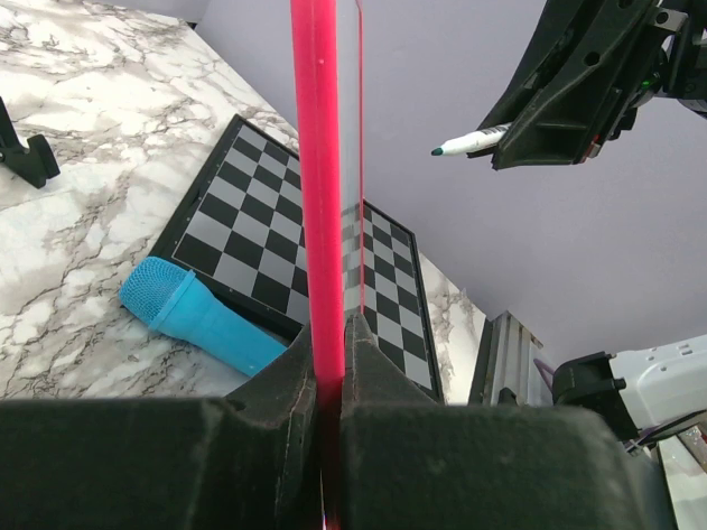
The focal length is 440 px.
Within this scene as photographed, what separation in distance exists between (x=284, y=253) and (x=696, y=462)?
36.50 inches

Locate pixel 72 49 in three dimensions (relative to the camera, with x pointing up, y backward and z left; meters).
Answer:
(0.237, -0.484, 0.310)

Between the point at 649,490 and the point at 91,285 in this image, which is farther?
the point at 649,490

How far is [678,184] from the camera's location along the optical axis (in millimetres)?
599

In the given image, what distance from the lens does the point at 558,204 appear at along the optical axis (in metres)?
0.666

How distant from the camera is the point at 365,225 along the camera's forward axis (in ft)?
2.008

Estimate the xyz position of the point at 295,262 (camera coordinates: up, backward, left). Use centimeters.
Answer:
(0.2, -45.2, 6.0)

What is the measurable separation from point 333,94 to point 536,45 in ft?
0.804

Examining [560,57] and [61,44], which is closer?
[560,57]

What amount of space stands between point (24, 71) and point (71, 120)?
66mm

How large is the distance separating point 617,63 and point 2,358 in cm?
39.1

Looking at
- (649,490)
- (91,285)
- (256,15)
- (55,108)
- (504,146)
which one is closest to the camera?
(504,146)

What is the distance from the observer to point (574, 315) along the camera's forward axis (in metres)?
0.717

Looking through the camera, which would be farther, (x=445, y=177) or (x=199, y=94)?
(x=445, y=177)

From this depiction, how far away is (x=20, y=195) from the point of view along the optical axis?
32.5 centimetres

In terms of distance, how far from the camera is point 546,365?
709 millimetres

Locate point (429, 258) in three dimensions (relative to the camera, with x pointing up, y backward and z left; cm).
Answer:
(1.2, -77.2, -13.4)

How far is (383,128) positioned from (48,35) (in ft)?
1.490

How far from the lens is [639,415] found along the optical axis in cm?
41.0

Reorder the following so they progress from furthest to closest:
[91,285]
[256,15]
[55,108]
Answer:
[256,15] > [55,108] > [91,285]

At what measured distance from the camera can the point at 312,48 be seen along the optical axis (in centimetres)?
6.4

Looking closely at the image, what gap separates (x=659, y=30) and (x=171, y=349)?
372mm

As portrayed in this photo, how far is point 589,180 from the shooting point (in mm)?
639
